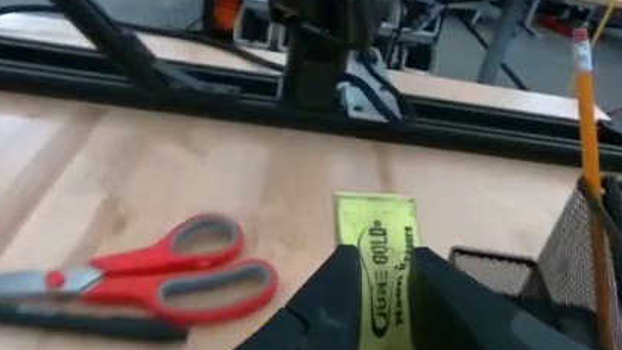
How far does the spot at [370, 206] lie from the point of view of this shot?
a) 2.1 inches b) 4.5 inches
b
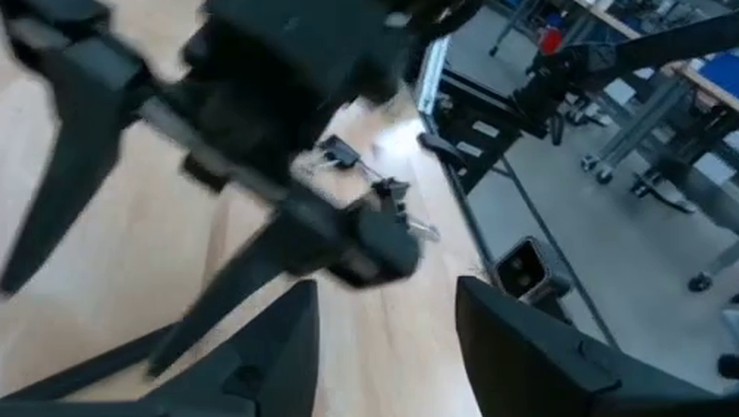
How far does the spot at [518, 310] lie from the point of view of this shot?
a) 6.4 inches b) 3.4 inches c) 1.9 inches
b
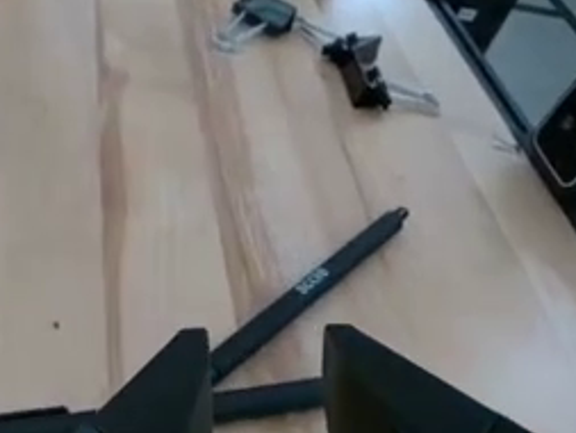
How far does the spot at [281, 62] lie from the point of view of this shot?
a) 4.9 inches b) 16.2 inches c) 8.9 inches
b
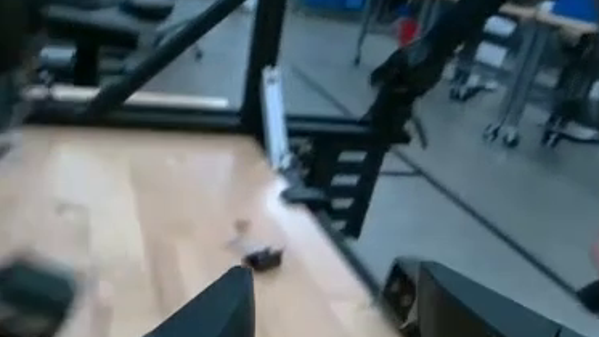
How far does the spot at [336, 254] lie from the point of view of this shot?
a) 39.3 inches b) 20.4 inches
b
